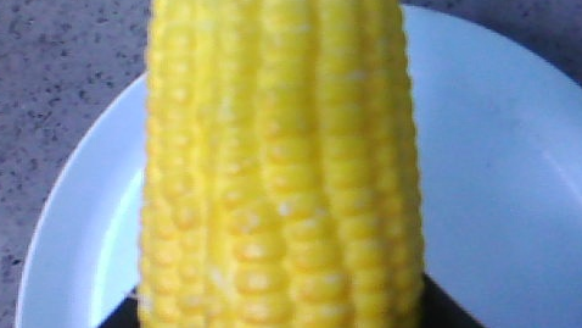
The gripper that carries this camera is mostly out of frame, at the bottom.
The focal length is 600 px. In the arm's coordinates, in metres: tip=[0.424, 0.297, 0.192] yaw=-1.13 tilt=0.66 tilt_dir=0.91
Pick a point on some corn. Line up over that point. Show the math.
Corn: pixel (280, 288)
Where the gripper would land: (288, 317)
Gap right in the image ≈ 0.012 m
Gap up in the image ≈ 0.005 m
Image right, in the arm's axes = (cos(yaw), sin(yaw)) = (cos(-1.13), sin(-1.13)) = (0.427, -0.904)
Image up, in the arm's axes = (-sin(yaw), cos(yaw)) = (0.904, 0.427)
Move = gap right × image right + gap up × image up = 0.012 × (0.427, -0.904) + 0.005 × (0.904, 0.427) = (0.010, -0.009) m
New position = tip + move = (0.424, 0.297) + (0.010, -0.009) = (0.434, 0.288) m
Length of the move = √(0.010² + (-0.009)²) = 0.013 m
Already lined up (within 0.02 m)? 0.013 < 0.02, so yes
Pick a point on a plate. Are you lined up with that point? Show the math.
Plate: pixel (546, 203)
Where the gripper would land: (288, 317)
Gap right in the image ≈ 0.053 m
Gap up in the image ≈ 0.027 m
Image right, in the arm's axes = (cos(yaw), sin(yaw)) = (cos(-1.13), sin(-1.13)) = (0.427, -0.904)
Image up, in the arm's axes = (-sin(yaw), cos(yaw)) = (0.904, 0.427)
Move = gap right × image right + gap up × image up = 0.053 × (0.427, -0.904) + 0.027 × (0.904, 0.427) = (0.047, -0.036) m
New position = tip + move = (0.424, 0.297) + (0.047, -0.036) = (0.471, 0.261) m
Length of the move = √(0.047² + (-0.036)²) = 0.059 m
Lined up (within 0.02 m)? 0.059 ≥ 0.02, so no
